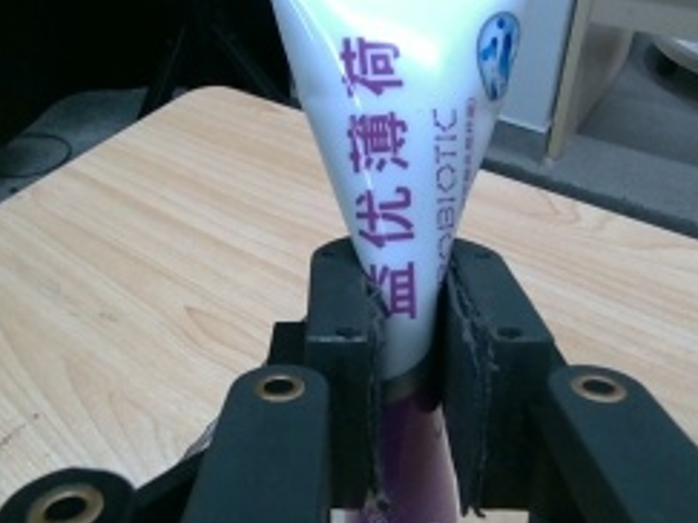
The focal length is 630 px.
> how far pixel (432, 188) from the white toothpaste tube located at (400, 79)
1.5 cm
> Which is at a greater distance from the camera, pixel (208, 354) or the white toothpaste tube located at (400, 79)?
Pixel (208, 354).
> Tell me how far into the scene pixel (191, 392) sits, measured from the camera.
About 27.0 cm.
> Is pixel (432, 188) farther from the camera than pixel (613, 4), or is it the other way around?
The more distant is pixel (613, 4).
> Can you estimate how far pixel (254, 188) is from pixel (191, 392)?
Somewhere around 14.7 cm.
> Please report the distance between the lens and pixel (191, 329).
Roughly 29.7 cm.
> Say the depth of pixel (254, 188).
That's 37.7 cm.
